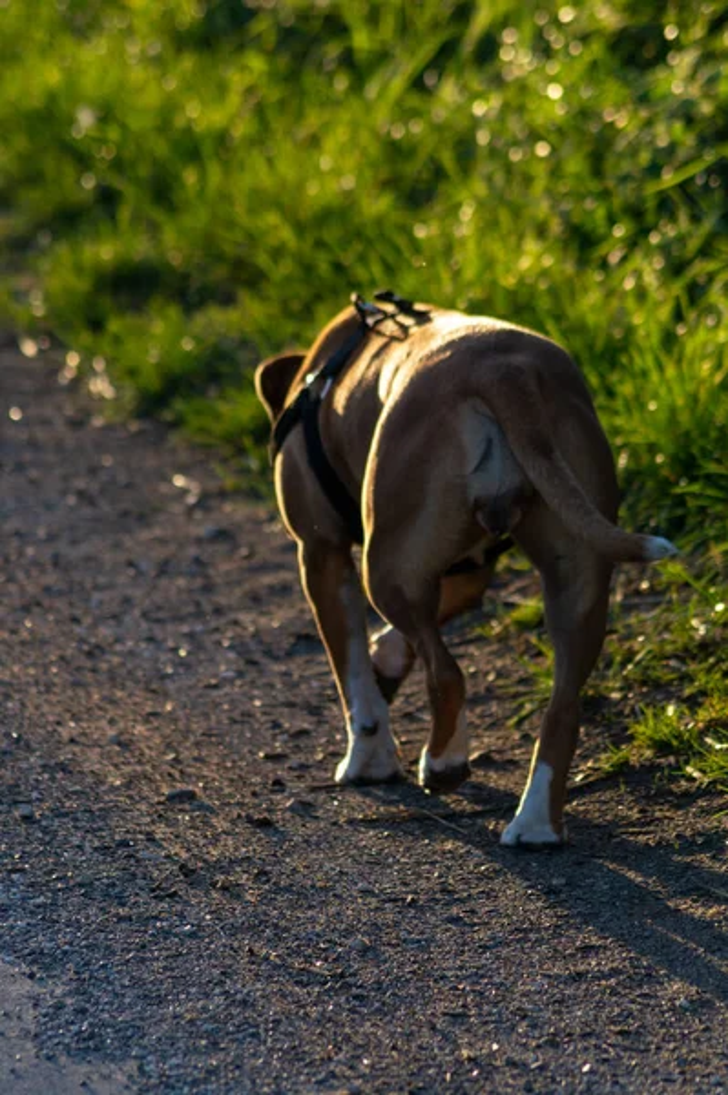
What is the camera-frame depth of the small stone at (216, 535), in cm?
1346.1
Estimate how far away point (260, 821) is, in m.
8.891
